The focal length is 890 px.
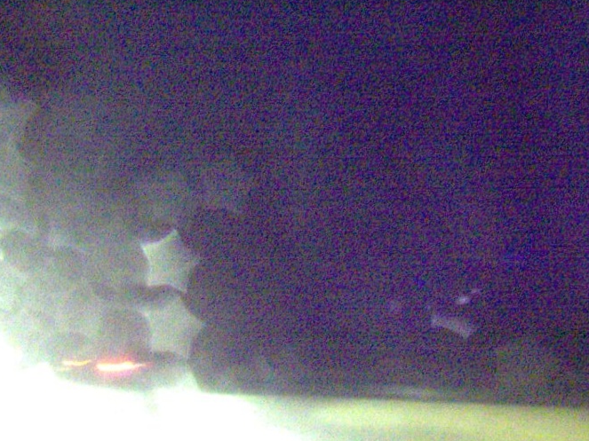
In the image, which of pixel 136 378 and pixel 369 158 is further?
pixel 369 158

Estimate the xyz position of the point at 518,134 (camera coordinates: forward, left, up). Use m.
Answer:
(63.13, -15.14, 5.52)

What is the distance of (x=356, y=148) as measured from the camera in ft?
207

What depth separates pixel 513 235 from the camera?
6210cm

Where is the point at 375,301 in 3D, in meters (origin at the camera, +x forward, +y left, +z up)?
(61.69, -5.54, -5.53)

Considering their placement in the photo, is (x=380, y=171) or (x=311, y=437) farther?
(x=380, y=171)

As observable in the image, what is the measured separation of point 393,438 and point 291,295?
193 ft

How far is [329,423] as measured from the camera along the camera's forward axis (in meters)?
8.34

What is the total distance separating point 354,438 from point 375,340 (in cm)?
5411

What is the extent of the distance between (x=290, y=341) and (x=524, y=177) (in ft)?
65.5

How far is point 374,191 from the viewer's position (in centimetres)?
6326

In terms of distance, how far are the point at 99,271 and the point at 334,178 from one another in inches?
2343

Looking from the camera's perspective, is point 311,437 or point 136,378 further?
point 136,378

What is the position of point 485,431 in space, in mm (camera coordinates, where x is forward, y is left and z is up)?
(7473, -1594, -1734)

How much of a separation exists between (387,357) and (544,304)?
10817 millimetres

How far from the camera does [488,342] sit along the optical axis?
188ft

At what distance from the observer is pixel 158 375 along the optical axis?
529 inches

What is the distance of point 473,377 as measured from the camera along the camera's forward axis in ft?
34.9

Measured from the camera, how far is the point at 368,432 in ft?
26.5

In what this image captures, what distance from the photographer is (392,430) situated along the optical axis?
313 inches

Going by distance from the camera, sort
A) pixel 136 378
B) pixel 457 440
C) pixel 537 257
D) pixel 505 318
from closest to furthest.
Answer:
pixel 457 440, pixel 136 378, pixel 505 318, pixel 537 257

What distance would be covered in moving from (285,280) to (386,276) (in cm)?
813

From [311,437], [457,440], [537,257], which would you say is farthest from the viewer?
[537,257]
